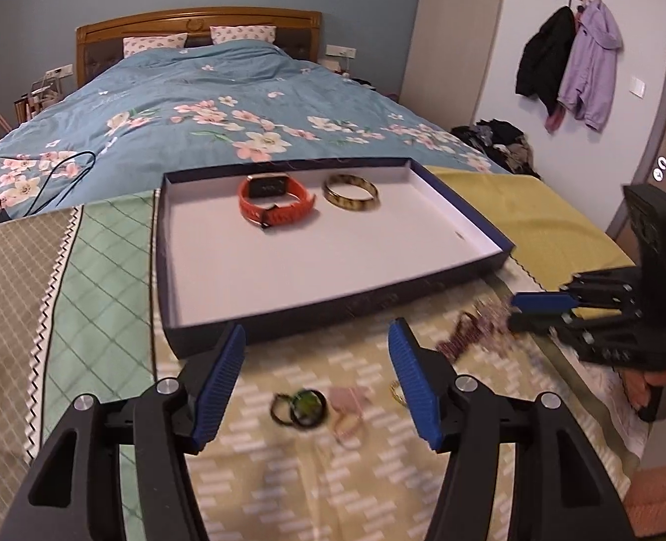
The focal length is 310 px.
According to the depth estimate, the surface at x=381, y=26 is 74 inches from the camera.
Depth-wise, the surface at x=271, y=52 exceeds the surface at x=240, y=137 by 37 inches.
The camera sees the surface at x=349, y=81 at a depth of 53 inches.
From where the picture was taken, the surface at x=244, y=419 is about 6 inches away.
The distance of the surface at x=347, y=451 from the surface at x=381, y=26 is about 108 inches.
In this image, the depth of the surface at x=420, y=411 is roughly 3 inches.
